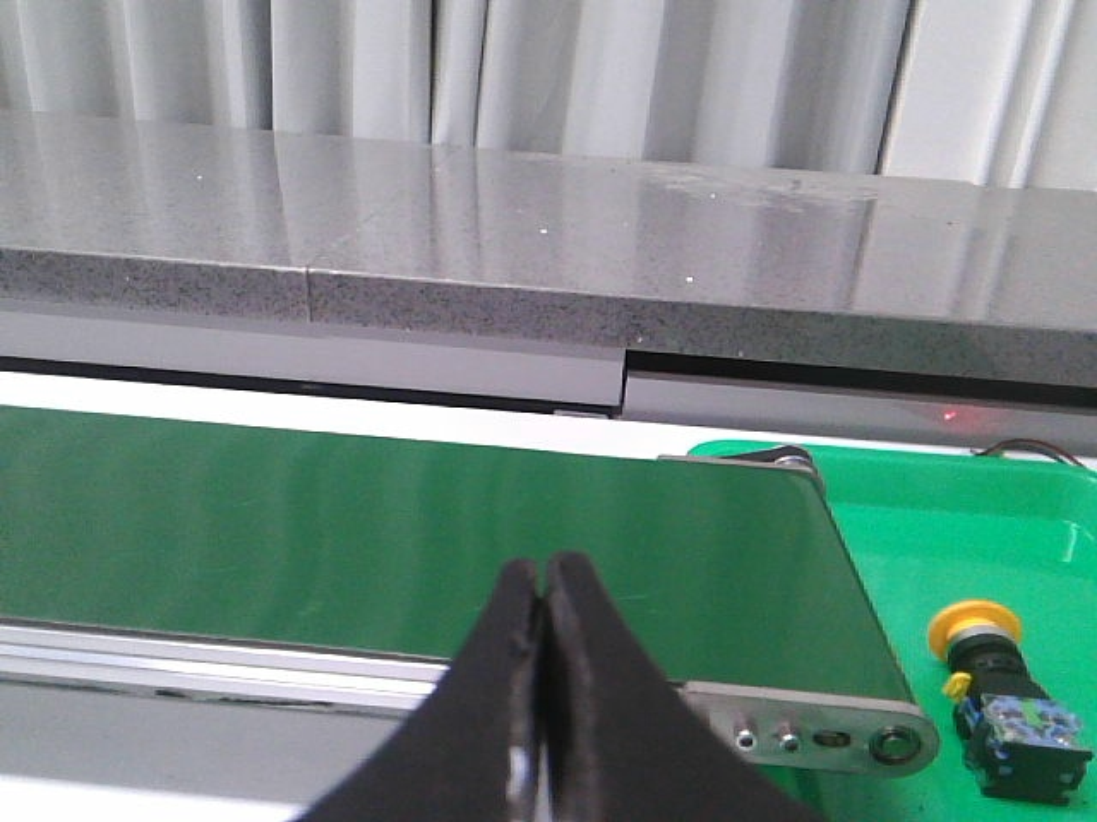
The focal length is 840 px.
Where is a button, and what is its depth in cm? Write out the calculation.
Position in the image: (989, 668)
Edge pixels: (957, 734), (1040, 685)
Span in pixels = √((1040 − 957)² + (734 − 685)²) = 96 px
Actual span ≈ 3.7 cm
Distance from the camera = focal length × actual span / span in pixels = 840 × 3.7 / 96 = 32.4 cm
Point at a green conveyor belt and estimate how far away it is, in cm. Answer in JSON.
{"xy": [413, 531], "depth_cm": 34.3}
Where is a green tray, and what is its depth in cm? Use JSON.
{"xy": [1010, 531], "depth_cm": 49.5}
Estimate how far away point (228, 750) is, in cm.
29.8
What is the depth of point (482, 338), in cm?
58.8
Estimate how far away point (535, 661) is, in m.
0.087
